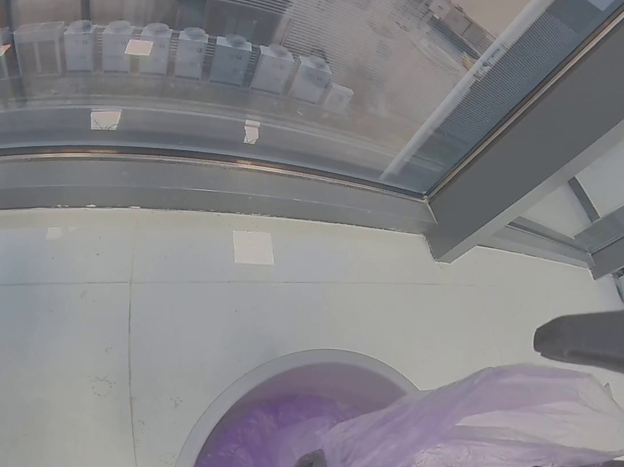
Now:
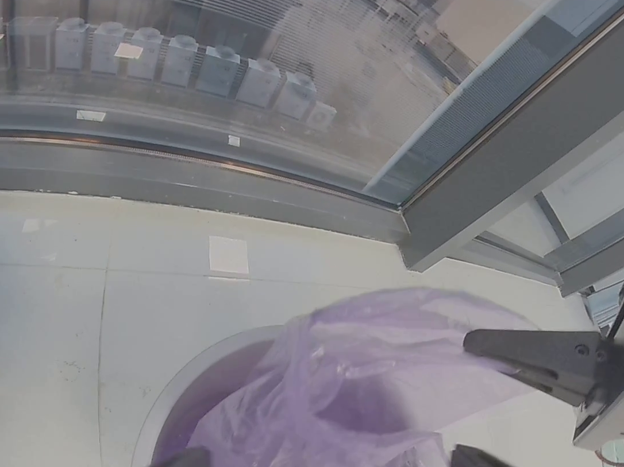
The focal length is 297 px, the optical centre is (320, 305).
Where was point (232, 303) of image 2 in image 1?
[260, 307]
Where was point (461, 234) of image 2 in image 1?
[491, 223]
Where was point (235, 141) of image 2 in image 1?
[252, 134]
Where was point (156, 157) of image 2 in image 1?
[172, 162]
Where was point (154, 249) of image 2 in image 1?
[178, 257]
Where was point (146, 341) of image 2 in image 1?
[175, 352]
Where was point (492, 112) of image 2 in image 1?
[518, 93]
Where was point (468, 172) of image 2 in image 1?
[496, 158]
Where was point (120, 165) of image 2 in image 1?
[136, 174]
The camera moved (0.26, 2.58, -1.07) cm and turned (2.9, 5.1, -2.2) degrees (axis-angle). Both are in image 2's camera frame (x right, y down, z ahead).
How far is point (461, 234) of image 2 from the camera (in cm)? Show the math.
Match in image 1: (491, 223)
Lens distortion: too large to triangulate
Depth by eye ≈ 61.4 cm
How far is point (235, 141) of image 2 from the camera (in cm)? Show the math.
Match in image 1: (252, 134)
Lens distortion: too large to triangulate
Depth by eye ≈ 48.9 cm
